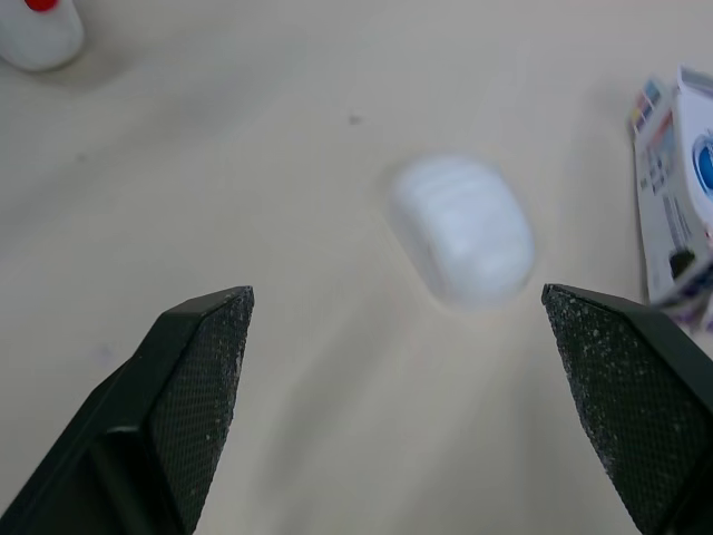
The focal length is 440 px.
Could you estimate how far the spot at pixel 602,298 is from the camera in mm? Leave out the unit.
86
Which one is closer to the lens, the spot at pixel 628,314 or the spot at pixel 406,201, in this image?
spot at pixel 628,314
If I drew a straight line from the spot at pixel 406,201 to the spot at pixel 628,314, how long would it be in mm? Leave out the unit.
100
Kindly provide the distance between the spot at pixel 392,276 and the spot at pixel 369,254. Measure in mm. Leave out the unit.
12
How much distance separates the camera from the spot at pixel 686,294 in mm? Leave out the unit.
139
